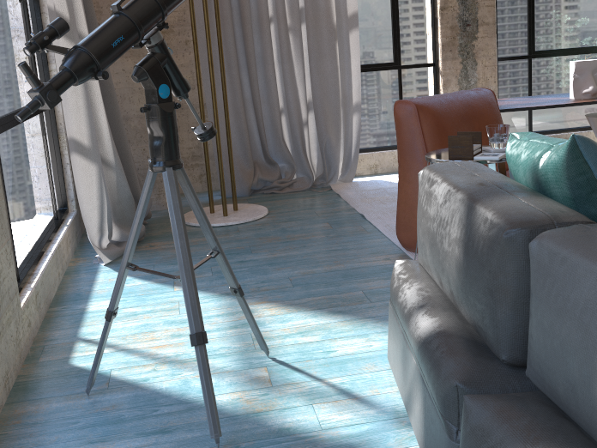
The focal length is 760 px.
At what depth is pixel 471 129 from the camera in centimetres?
381

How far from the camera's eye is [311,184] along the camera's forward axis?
5531 millimetres

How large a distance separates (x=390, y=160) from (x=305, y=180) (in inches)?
32.3

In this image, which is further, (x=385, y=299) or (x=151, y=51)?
(x=385, y=299)

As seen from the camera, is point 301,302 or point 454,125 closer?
point 301,302

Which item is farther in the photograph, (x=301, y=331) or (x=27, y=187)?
(x=27, y=187)

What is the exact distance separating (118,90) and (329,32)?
5.07ft

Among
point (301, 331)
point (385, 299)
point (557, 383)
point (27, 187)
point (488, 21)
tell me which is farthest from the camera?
point (488, 21)

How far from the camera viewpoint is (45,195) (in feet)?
13.1

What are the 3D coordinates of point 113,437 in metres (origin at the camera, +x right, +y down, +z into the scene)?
(-0.53, 0.62, 2.23)

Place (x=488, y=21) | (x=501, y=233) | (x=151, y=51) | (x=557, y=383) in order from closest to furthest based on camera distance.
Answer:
(x=557, y=383) < (x=501, y=233) < (x=151, y=51) < (x=488, y=21)

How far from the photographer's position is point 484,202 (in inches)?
70.3

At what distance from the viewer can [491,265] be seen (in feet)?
5.39

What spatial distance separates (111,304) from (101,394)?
33 cm

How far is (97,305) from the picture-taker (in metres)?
3.38

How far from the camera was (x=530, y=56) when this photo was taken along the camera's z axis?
606 centimetres

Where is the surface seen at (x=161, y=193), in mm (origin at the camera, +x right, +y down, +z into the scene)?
(-940, -210, 5240)

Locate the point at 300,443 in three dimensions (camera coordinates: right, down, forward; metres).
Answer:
(0.01, 0.60, 2.11)

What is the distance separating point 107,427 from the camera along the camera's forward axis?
2.29 meters

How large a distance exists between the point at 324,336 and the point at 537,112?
4.05 metres

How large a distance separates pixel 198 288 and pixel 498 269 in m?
2.09

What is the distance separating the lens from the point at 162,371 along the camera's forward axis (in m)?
2.65

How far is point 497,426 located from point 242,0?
14.5 feet
